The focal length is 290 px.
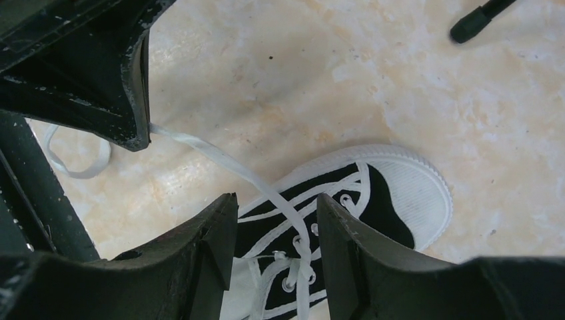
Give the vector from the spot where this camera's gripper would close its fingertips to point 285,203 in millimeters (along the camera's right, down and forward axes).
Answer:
(6, 7, 42)

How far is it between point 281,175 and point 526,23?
25.3 cm

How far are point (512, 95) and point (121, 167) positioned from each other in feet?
1.112

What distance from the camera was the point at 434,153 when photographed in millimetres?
247

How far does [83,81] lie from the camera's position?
12.1 centimetres

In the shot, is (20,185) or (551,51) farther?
(551,51)

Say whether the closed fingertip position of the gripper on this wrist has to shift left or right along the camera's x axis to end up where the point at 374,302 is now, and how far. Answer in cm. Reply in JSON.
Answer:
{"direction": "right", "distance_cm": 2.4}

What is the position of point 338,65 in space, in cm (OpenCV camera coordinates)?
(4.7, -8.2, 24.3)

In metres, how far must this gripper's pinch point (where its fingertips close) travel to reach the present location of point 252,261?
0.044

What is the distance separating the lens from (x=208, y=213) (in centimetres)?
11.5

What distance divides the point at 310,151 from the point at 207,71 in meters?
0.108

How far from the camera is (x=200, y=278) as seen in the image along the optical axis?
3.36 inches

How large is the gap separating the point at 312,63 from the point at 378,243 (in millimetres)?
189

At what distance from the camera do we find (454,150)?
0.812 ft

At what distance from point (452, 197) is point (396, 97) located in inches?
3.89

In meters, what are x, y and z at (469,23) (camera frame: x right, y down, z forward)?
(0.150, -0.111, 0.229)

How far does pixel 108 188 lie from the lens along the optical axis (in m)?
0.233

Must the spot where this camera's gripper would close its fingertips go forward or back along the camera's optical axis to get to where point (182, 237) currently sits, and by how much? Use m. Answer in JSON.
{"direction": "back", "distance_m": 0.059}

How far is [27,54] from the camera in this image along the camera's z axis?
8.4 centimetres

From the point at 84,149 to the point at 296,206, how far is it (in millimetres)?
179

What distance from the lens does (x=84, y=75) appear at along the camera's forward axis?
11.7 cm

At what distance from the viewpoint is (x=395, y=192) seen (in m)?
0.202

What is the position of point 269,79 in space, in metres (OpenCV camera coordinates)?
(-0.011, -0.068, 0.240)
